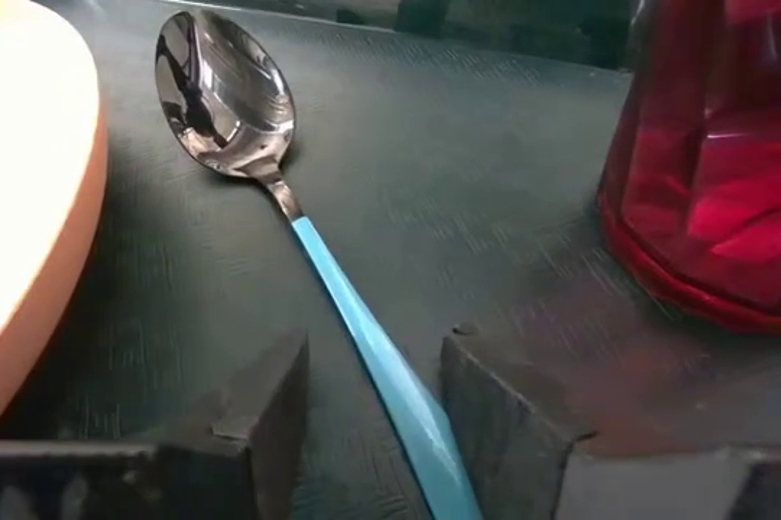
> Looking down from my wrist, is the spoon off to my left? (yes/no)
Yes.
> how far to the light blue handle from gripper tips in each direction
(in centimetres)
Right 0.8 cm, down 1.1 cm, back 0.9 cm.
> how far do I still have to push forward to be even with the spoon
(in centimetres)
Approximately 7.2 cm.
